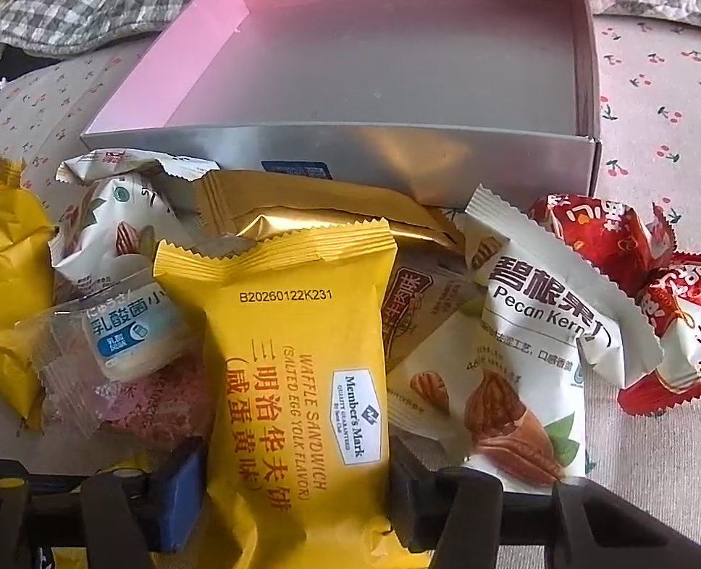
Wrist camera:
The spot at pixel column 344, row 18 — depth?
About 33.8 centimeters
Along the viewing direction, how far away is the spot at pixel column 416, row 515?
About 9.7 centimeters
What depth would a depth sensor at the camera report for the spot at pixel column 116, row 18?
About 42.8 centimeters
